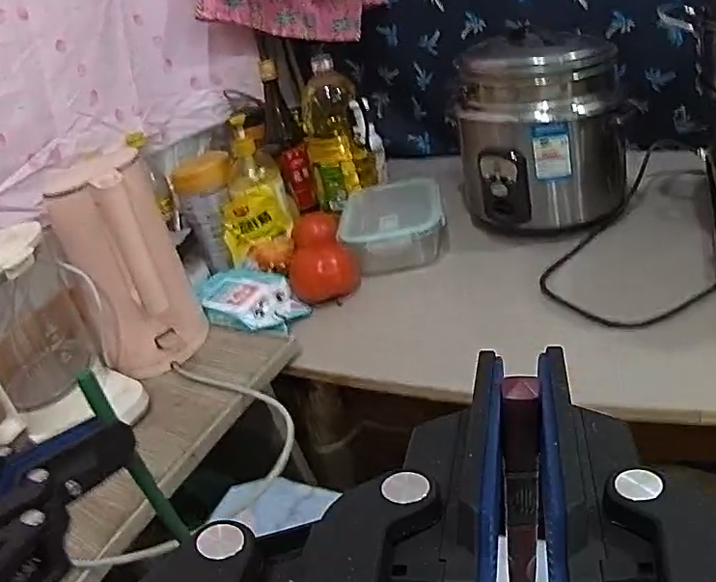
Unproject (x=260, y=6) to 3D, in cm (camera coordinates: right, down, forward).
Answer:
(-19.7, -48.7, 96.8)

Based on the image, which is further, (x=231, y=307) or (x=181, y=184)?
(x=181, y=184)

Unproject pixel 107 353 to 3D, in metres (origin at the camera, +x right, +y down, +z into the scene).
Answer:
(-0.307, 0.080, 0.679)

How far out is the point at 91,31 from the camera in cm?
81.8

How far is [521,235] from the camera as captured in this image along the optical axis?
833 millimetres

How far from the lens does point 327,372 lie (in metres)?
0.68

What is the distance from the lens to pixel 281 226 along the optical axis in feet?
2.95

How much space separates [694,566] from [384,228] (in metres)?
0.77

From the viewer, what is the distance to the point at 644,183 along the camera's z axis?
2.880 feet

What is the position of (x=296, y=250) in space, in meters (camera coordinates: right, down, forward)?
(-0.085, -0.054, 0.820)

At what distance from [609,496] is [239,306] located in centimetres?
72.4

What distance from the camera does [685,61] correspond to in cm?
82.2

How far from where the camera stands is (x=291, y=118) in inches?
39.91

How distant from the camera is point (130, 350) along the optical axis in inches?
26.66

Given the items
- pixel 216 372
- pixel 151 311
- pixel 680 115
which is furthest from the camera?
pixel 680 115

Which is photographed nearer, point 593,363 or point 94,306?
point 593,363

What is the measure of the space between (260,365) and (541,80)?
490mm

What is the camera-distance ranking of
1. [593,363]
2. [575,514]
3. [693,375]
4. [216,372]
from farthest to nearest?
[216,372], [593,363], [693,375], [575,514]

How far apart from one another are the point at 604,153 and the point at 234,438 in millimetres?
619

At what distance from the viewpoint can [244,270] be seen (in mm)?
867

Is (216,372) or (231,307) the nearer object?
(216,372)

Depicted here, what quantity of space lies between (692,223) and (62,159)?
931mm

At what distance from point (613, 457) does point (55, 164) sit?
35.32 inches
